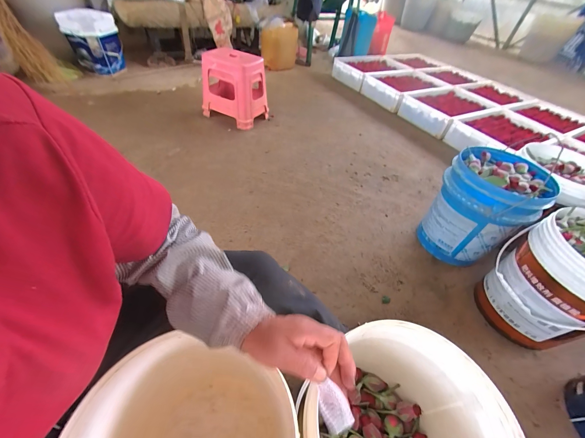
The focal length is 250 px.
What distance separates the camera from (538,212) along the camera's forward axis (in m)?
0.778

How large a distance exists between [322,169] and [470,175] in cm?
71.3

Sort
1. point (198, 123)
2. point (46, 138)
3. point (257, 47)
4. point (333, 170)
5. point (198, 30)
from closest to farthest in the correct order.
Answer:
1. point (46, 138)
2. point (333, 170)
3. point (198, 123)
4. point (198, 30)
5. point (257, 47)

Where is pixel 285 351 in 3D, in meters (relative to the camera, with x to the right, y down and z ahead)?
(-0.007, 0.144, 0.274)

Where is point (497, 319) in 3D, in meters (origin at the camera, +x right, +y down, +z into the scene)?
(0.677, 0.333, 0.832)

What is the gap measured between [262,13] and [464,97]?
1644 mm

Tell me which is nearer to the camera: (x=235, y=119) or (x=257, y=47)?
(x=235, y=119)

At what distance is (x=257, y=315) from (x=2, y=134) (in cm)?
26.8

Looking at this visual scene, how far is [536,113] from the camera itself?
1862 millimetres

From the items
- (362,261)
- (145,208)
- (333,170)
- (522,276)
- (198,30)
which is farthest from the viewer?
(198,30)

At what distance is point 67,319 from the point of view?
21.3 cm

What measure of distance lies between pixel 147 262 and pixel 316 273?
2.156 ft

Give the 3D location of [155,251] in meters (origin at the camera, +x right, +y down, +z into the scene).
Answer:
(-0.188, 0.045, 0.347)

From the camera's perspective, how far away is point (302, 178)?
125.7cm

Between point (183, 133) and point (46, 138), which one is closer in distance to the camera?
point (46, 138)

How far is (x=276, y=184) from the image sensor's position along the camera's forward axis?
1.248 m

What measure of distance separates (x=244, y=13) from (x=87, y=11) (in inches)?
38.33

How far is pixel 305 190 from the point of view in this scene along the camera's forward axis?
47.96 inches

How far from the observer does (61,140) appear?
0.177 metres

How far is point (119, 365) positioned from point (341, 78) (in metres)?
2.373

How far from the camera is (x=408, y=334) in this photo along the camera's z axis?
1.514 ft

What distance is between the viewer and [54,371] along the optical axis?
21.3cm

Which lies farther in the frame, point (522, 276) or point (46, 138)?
point (522, 276)
